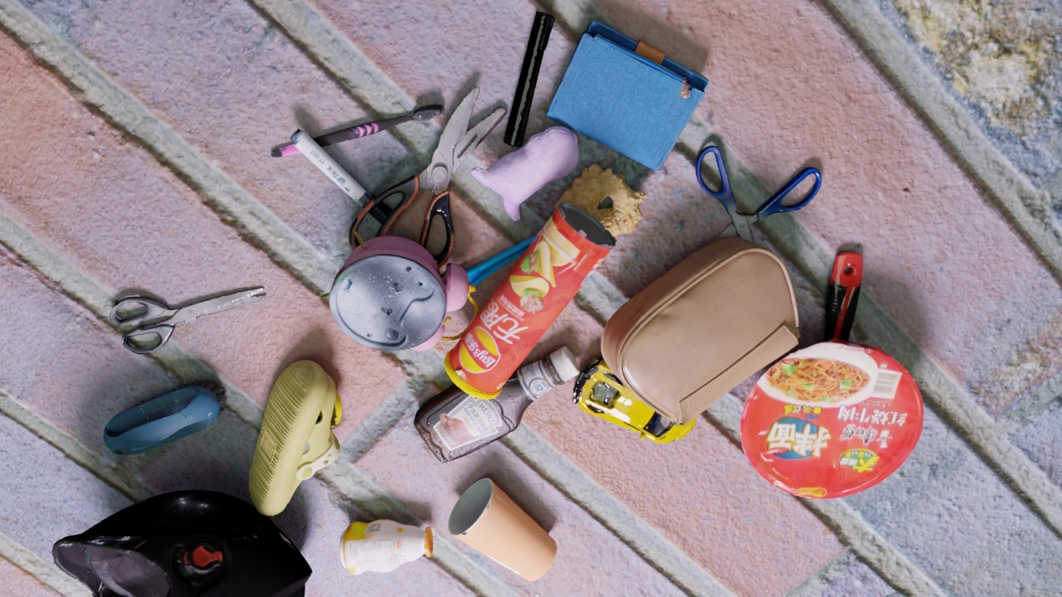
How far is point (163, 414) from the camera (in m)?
0.84
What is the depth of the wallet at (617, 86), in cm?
75.6
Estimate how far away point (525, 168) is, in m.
0.76
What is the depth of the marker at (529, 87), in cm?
75.9
